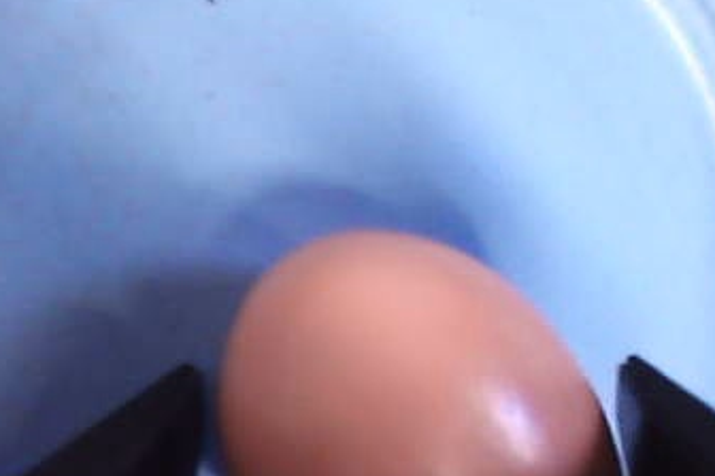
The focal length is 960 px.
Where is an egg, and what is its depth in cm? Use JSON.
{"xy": [424, 449], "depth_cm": 10.4}
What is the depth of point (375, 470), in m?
0.10
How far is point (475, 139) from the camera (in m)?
0.16
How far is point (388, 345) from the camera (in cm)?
11.0
